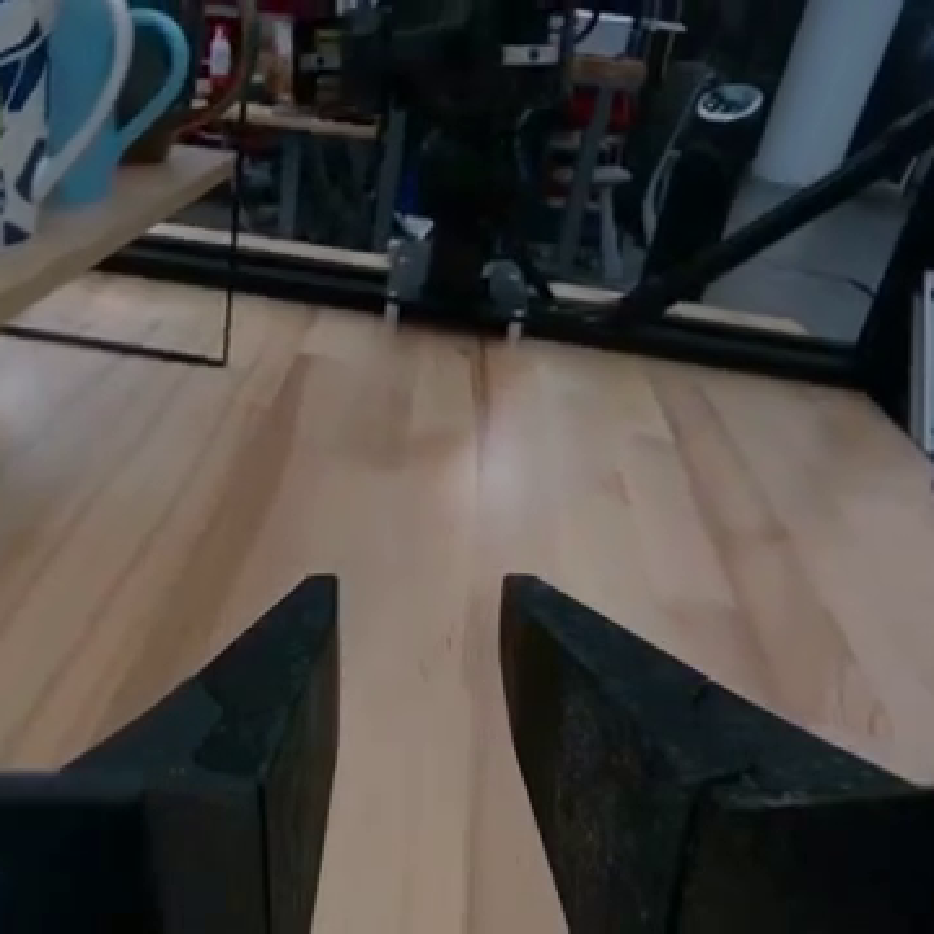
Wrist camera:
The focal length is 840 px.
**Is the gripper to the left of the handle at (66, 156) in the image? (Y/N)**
N

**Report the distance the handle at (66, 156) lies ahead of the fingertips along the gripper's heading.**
roughly 10 inches

